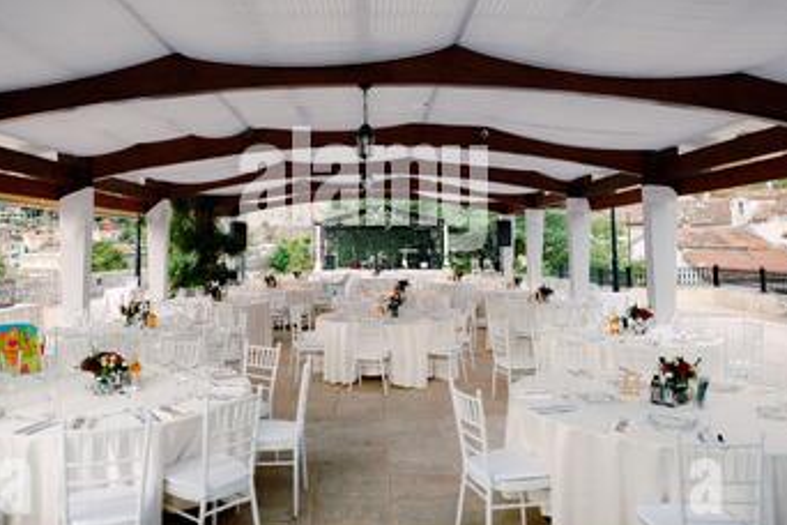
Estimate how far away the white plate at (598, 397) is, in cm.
424.8
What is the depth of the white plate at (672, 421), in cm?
369.6
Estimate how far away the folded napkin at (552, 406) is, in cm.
403.1
